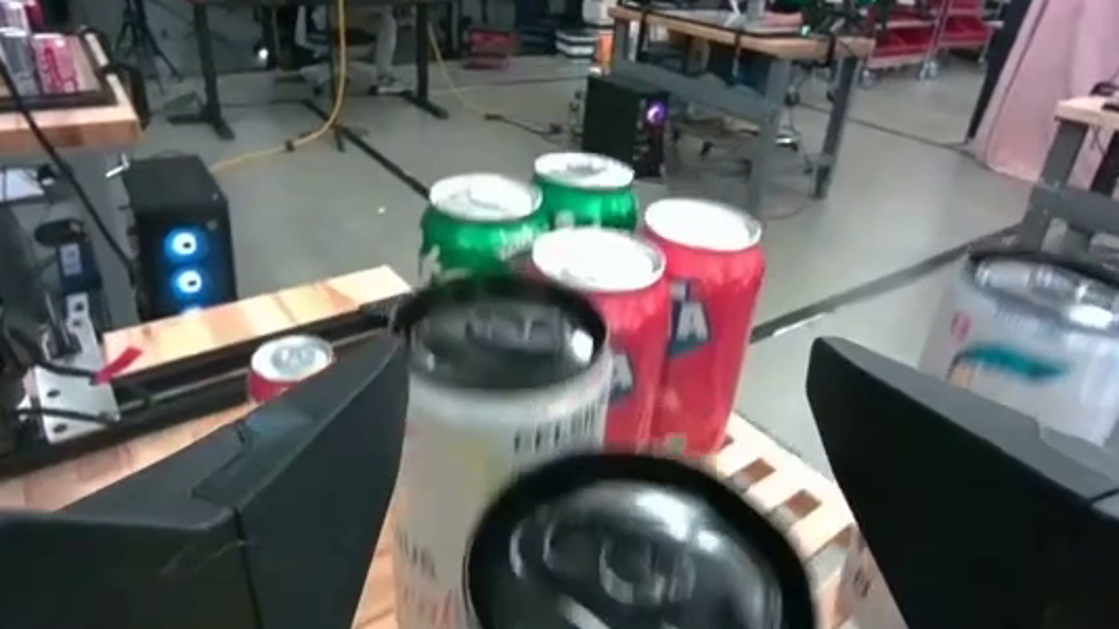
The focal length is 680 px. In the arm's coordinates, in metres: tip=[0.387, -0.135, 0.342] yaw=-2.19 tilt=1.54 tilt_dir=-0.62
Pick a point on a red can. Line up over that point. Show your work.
Red can: pixel (707, 233)
Going straight down, the gripper lands at: (613, 491)
Gap right in the image ≈ 0.058 m
Gap up in the image ≈ 0.199 m
Image right, in the arm's axes = (cos(yaw), sin(yaw)) = (cos(-2.19), sin(-2.19)) = (-0.580, -0.814)
Image up, in the arm's axes = (-sin(yaw), cos(yaw)) = (0.814, -0.580)
Move = gap right * image right + gap up * image up = 0.058 * (-0.580, -0.814) + 0.199 * (0.814, -0.580) = (0.128, -0.163) m
Goal = tip + move = (0.387, -0.135) + (0.128, -0.163) = (0.515, -0.298) m
Length of the move = sqrt(0.128^2 + (-0.163)^2) = 0.207 m
Lined up before the move (within 0.02 m)? 0.207 >= 0.02, so no
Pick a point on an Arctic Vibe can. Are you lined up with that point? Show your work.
Arctic Vibe can: pixel (1048, 326)
Going straight down, the gripper lands at: (613, 491)
Gap right in the image ≈ 0.130 m
Gap up in the image ≈ 0.076 m
Image right, in the arm's axes = (cos(yaw), sin(yaw)) = (cos(-2.19), sin(-2.19)) = (-0.580, -0.814)
Image up, in the arm's axes = (-sin(yaw), cos(yaw)) = (0.814, -0.580)
Move = gap right * image right + gap up * image up = 0.130 * (-0.580, -0.814) + 0.076 * (0.814, -0.580) = (-0.014, -0.150) m
Goal = tip + move = (0.387, -0.135) + (-0.014, -0.150) = (0.373, -0.285) m
Length of the move = sqrt((-0.014)^2 + (-0.150)^2) = 0.151 m
Lined up (within 0.02 m)? 0.151 >= 0.02, so no
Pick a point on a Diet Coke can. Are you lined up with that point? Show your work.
Diet Coke can: pixel (294, 357)
Going straight down, the gripper lands at: (613, 491)
Gap right in the image ≈ -0.193 m
Gap up in the image ≈ 0.327 m
Image right, in the arm's axes = (cos(yaw), sin(yaw)) = (cos(-2.19), sin(-2.19)) = (-0.580, -0.814)
Image up, in the arm's axes = (-sin(yaw), cos(yaw)) = (0.814, -0.580)
Move = gap right * image right + gap up * image up = -0.193 * (-0.580, -0.814) + 0.327 * (0.814, -0.580) = (0.378, -0.033) m
Goal = tip + move = (0.387, -0.135) + (0.378, -0.033) = (0.765, -0.168) m
Length of the move = sqrt(0.378^2 + (-0.033)^2) = 0.379 m
Lined up (within 0.02 m)? 0.379 >= 0.02, so no
